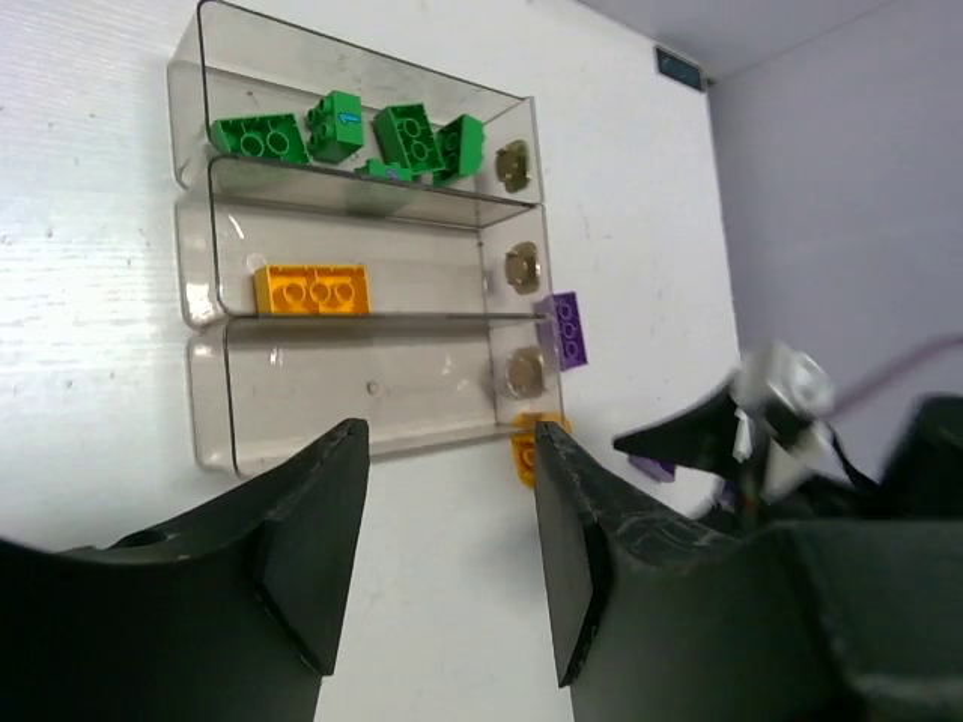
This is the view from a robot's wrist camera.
### How far from the camera would you say the orange-yellow lego seen at x=286, y=289 is? I need it in m. Use a full sentence.
From where the picture was taken, the orange-yellow lego seen at x=286, y=289 is about 0.341 m away.

### How much is the width of the orange-yellow lego seen at x=286, y=289? I need it in m. Use a full sentence.
To grasp the orange-yellow lego seen at x=286, y=289, the gripper must open about 0.029 m.

### Need depth of the green lego seen at x=336, y=121 from the camera. I need it in m. Use a full sentence.
The estimated depth of the green lego seen at x=336, y=121 from the camera is 0.353 m.

